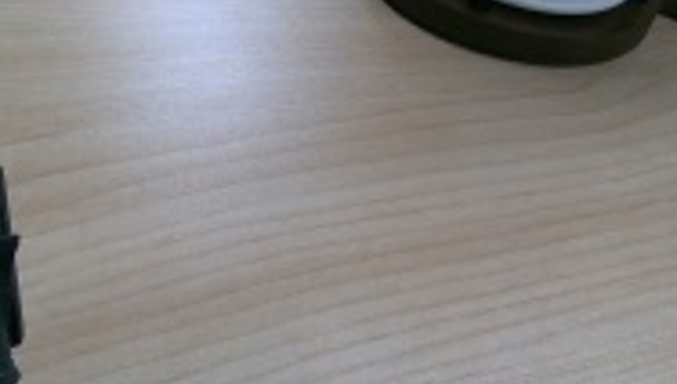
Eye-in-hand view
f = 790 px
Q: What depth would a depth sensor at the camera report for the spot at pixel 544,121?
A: 233 mm
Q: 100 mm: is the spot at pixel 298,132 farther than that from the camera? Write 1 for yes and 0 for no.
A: 1
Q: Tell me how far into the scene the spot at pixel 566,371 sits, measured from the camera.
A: 168 mm
